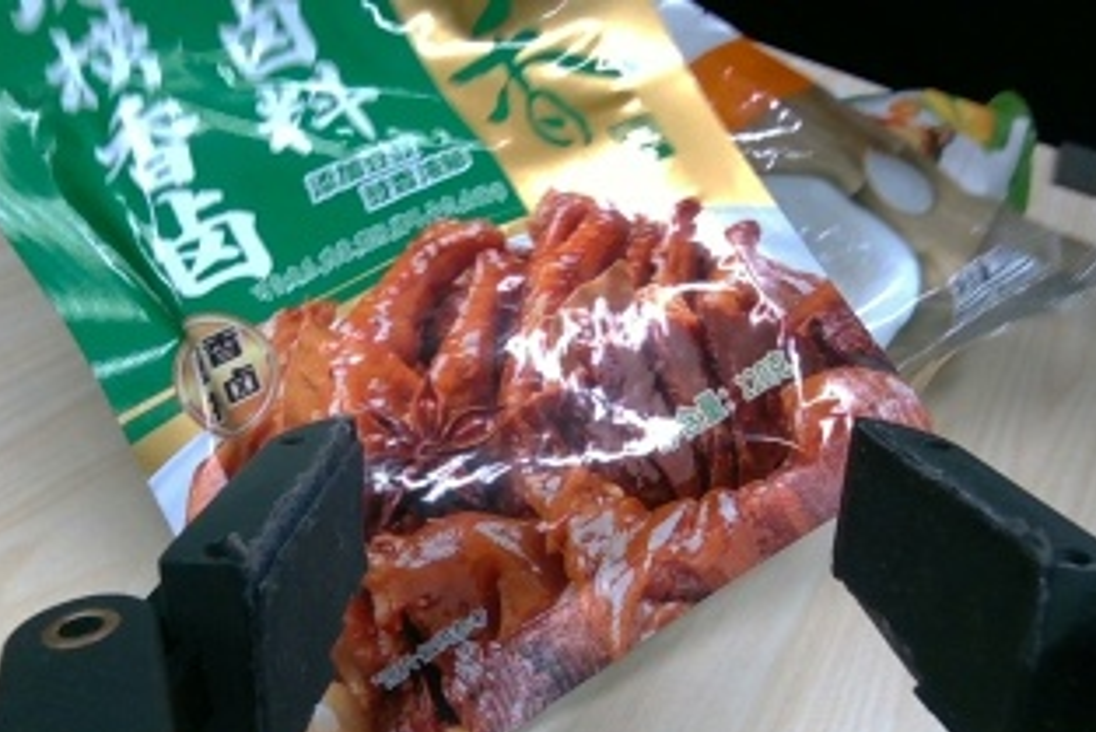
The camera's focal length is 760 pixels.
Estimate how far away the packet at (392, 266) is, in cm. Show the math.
Actual size ≈ 15.3 cm
Edges: (115, 413), (704, 102)
Apparent size = √((704 - 115)² + (413 - 102)²) = 666 px
Depth = focal length × actual size / apparent size = 760 × 15.3 / 666 = 17.5 cm
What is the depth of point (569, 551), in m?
0.158
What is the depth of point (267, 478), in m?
0.083
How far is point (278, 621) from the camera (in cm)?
7.2
